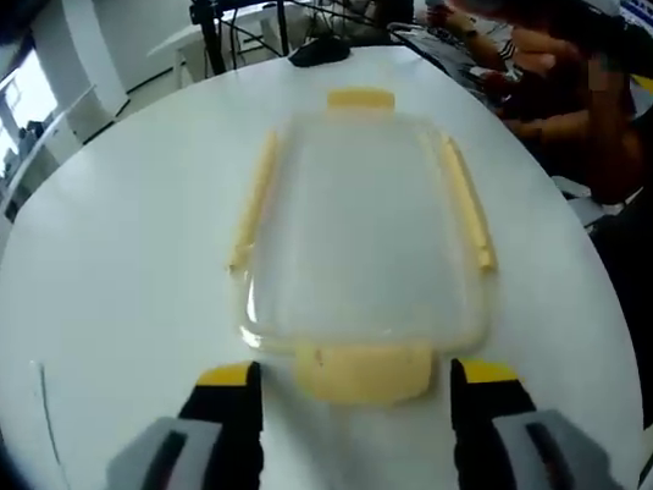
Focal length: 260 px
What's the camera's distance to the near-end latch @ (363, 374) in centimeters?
11 cm.
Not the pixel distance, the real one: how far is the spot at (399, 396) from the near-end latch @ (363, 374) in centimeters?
2 cm.
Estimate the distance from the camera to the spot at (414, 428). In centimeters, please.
10 cm.
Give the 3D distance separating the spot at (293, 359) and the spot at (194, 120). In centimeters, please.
30 cm.
